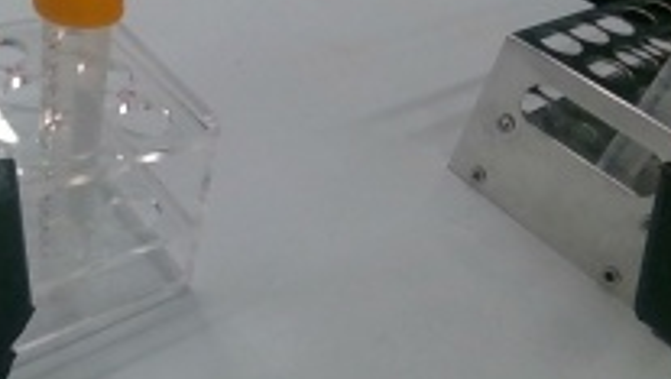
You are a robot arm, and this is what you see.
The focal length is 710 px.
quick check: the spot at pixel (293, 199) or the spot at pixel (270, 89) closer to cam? the spot at pixel (293, 199)
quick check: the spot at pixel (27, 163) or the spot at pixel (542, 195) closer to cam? the spot at pixel (27, 163)
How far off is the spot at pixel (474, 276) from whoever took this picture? 29.4 centimetres
